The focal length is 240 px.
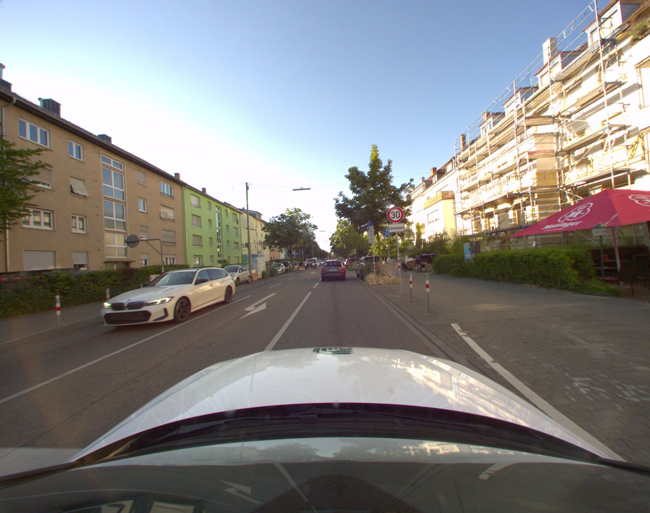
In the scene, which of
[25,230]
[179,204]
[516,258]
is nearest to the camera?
[516,258]

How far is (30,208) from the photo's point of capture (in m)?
15.3

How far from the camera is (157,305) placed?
20.5ft

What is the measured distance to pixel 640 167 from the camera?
1116 cm

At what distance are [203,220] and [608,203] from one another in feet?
127

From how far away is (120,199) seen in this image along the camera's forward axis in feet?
73.2

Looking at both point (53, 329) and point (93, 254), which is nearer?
point (53, 329)

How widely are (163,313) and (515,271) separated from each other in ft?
37.9

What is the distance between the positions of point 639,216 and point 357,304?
786 centimetres

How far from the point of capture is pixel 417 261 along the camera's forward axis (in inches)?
837

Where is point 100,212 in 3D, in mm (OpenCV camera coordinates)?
(-18669, -3397, 19792)

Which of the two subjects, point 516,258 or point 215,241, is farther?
point 215,241

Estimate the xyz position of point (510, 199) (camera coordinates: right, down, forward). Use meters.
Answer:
(12.58, -3.84, 16.91)

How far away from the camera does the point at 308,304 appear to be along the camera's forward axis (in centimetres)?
796

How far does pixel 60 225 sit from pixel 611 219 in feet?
92.7

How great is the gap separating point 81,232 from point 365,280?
2156 centimetres

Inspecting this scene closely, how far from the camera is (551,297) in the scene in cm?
660

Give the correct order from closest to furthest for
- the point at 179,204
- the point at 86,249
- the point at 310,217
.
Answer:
the point at 86,249 → the point at 179,204 → the point at 310,217

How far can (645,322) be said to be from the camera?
424 cm

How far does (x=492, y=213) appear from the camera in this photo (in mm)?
19313

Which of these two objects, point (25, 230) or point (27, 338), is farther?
point (25, 230)

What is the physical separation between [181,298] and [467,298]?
8.25 meters

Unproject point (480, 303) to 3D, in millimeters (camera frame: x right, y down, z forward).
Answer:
(4050, 1293, 6542)
